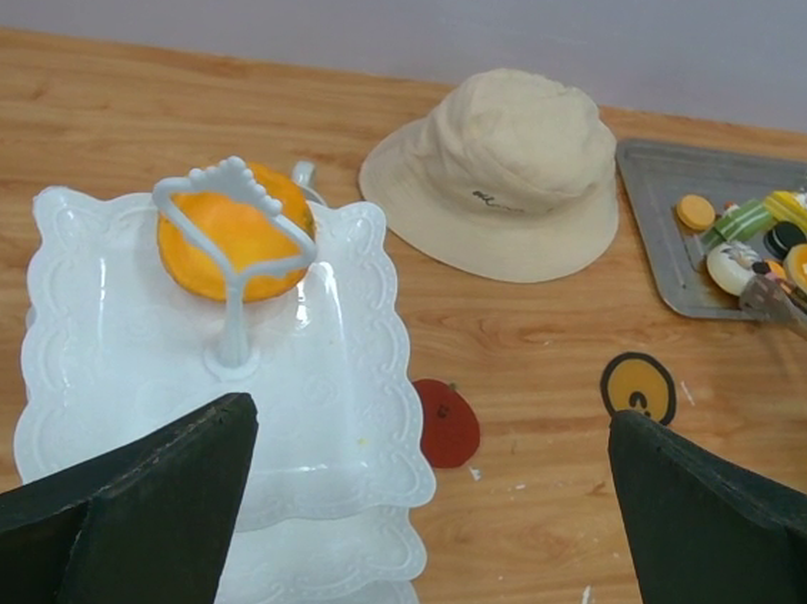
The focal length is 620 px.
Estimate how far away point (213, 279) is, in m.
0.238
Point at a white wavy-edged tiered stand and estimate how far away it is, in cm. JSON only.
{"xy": [122, 369], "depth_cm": 23.3}
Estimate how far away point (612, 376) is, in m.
0.614
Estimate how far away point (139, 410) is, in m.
0.229
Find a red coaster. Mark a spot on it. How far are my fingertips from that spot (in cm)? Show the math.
Where the fingertips would meet: at (430, 416), depth ≈ 14.9 cm
Red coaster: at (450, 419), depth ≈ 54.7 cm
Forward = object depth − fingertip depth = 54.7 − 14.9 = 39.8 cm
Right of the fingertips ≈ 1.6 cm
Down from the fingertips ≈ 5.2 cm
Total distance = √(forward² + right² + down²) = √(39.8² + 1.6² + 5.2²) = 40.2 cm
